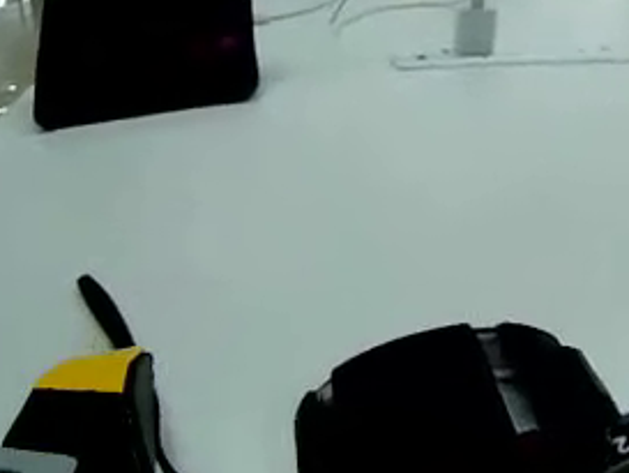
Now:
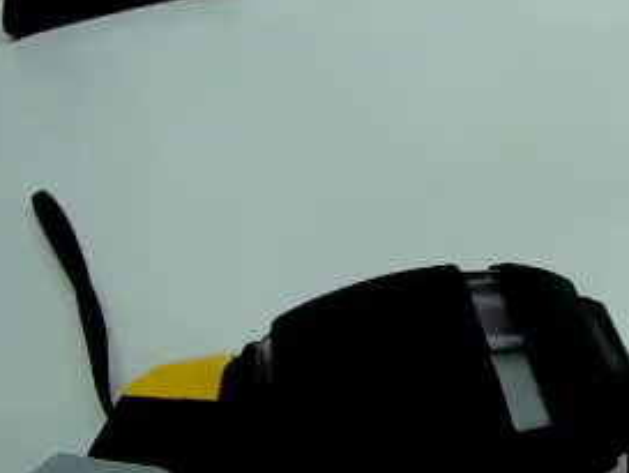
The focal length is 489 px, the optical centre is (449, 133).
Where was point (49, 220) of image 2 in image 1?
[95, 300]
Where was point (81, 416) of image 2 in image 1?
hidden
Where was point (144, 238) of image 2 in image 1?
[185, 322]
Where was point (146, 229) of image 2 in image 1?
[187, 314]
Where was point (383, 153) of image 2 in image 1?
[398, 252]
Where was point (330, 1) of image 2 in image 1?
[343, 113]
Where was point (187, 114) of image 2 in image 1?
[219, 215]
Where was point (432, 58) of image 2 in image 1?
[437, 167]
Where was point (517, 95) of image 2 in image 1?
[515, 197]
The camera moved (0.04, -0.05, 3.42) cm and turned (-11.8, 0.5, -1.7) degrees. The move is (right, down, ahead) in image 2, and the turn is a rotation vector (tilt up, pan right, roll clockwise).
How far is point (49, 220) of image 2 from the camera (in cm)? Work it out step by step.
In image 1: (95, 300)
Lens distortion: too large to triangulate
Depth by eye ≈ 16.9 cm
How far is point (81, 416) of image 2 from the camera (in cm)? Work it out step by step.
In image 1: hidden, so can't triangulate
Depth by eye ≈ 11.2 cm
